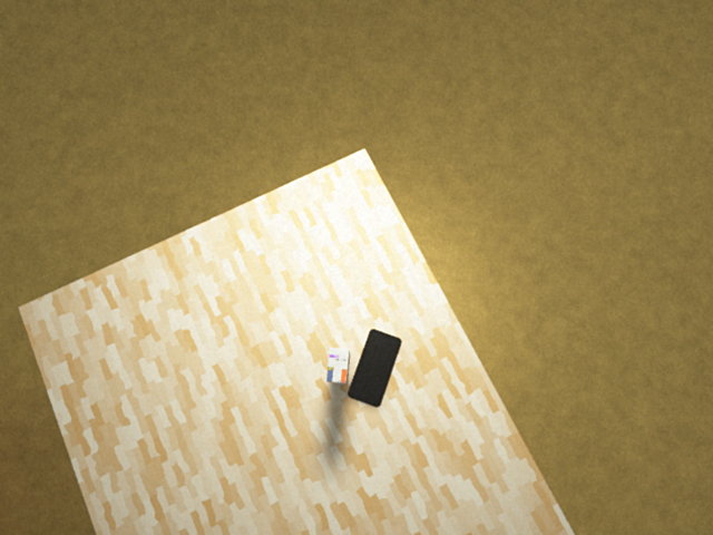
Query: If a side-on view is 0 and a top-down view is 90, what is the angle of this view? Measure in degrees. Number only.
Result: 76
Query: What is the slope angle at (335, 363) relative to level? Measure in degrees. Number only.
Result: 0
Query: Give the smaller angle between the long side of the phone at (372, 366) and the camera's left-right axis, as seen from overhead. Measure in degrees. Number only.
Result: 70
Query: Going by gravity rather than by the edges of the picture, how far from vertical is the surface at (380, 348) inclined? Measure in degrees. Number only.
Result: 90
